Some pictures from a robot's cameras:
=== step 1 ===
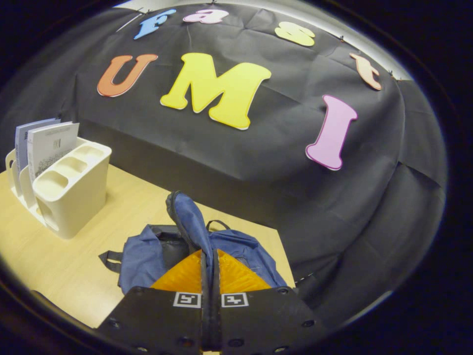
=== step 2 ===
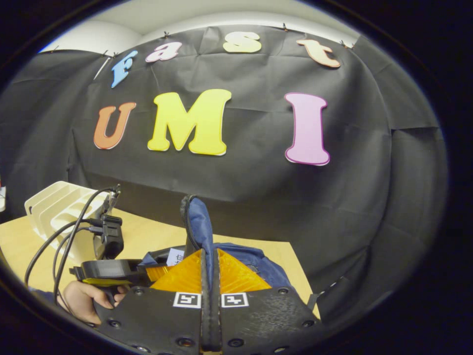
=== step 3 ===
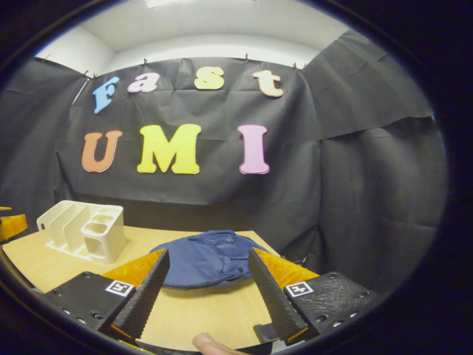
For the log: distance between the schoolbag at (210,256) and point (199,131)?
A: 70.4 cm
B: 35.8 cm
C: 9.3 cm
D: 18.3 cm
A
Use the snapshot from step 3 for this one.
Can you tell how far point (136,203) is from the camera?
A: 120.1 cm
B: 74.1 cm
B
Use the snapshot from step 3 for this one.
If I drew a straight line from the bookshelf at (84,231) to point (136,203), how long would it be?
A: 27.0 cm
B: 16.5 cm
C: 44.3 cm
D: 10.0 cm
C
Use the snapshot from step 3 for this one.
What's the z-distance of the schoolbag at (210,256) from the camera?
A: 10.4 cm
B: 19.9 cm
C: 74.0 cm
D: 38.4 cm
D
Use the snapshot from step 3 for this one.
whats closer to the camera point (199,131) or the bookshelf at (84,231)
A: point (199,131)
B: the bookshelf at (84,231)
B
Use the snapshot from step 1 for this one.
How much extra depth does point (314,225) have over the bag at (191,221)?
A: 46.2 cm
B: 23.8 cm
A
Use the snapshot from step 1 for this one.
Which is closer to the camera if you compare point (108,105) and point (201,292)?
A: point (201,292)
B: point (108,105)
A
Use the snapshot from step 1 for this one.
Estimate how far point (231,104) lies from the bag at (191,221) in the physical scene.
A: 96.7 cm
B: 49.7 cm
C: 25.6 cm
B
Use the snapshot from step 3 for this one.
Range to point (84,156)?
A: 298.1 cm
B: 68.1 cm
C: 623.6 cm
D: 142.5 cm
B
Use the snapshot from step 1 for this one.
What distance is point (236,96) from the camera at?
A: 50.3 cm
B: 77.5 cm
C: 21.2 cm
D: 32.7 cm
A
